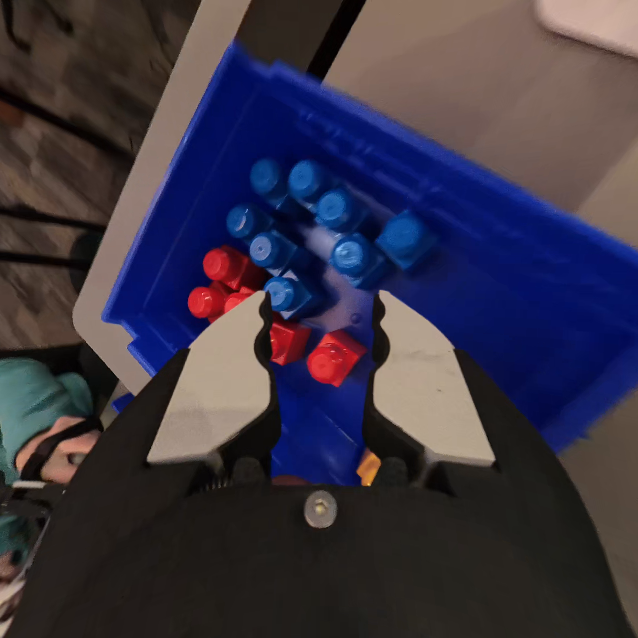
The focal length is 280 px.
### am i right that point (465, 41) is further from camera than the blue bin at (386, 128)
Yes

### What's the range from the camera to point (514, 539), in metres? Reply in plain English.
In camera coordinates, point (514, 539) has a depth of 0.048 m.

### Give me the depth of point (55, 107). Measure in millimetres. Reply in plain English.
From the viewpoint of this photo, point (55, 107) is 1604 mm away.

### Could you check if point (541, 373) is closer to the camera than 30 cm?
Yes

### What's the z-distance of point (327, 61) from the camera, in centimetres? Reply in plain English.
The distance from the camera to point (327, 61) is 25.6 cm.

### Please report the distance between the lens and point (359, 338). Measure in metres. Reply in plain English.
Point (359, 338) is at a depth of 0.248 m.

